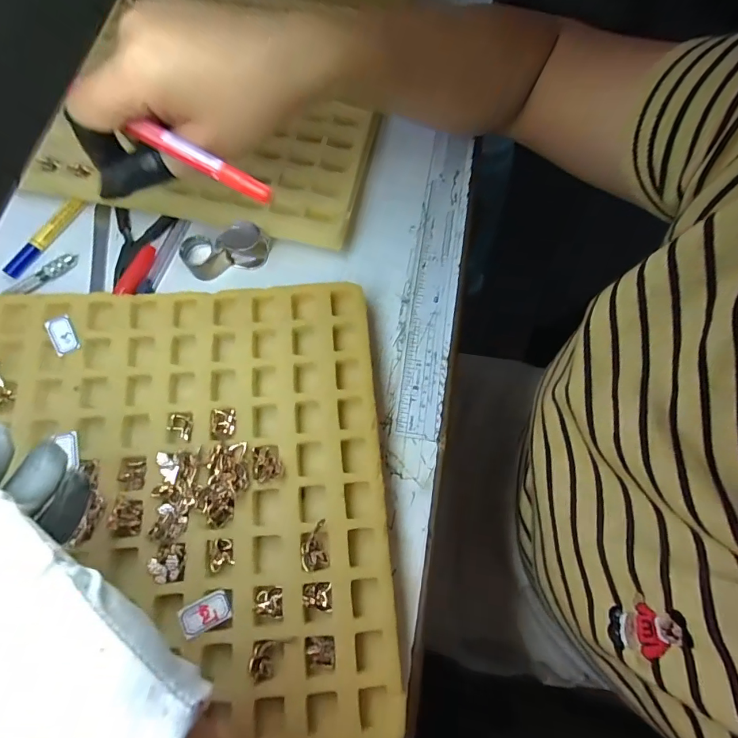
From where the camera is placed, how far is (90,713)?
5.15 inches

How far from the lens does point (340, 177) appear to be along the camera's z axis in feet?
1.061

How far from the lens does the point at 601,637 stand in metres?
0.211

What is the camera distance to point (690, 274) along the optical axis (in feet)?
0.723

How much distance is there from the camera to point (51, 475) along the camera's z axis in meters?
0.183

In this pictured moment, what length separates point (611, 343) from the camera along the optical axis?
0.245 meters

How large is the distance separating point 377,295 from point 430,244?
0.061 metres

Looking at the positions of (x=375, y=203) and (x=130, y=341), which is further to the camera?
(x=375, y=203)

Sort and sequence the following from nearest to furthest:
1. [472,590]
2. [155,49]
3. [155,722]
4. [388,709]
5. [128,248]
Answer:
[155,722] → [155,49] → [388,709] → [128,248] → [472,590]

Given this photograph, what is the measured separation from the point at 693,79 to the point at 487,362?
43.3 cm

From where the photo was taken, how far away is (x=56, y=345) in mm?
269

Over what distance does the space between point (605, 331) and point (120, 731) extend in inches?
10.66

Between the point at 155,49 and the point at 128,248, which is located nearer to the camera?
the point at 155,49

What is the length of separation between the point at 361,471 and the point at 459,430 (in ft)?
0.934

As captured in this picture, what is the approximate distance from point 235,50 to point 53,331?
0.193m

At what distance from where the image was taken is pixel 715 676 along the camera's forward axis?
6.61 inches

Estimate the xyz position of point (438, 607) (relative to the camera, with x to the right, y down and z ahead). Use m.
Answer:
(0.073, 0.250, 0.463)

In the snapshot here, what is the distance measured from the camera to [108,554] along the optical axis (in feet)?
0.780

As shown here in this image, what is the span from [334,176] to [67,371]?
0.724ft

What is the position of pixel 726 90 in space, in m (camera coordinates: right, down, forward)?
(0.176, -0.138, 0.217)

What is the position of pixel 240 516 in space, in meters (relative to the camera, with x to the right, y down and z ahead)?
(-0.072, 0.083, 0.248)

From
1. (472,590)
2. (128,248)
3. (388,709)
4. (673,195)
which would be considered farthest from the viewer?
(472,590)

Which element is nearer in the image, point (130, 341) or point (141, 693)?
point (141, 693)
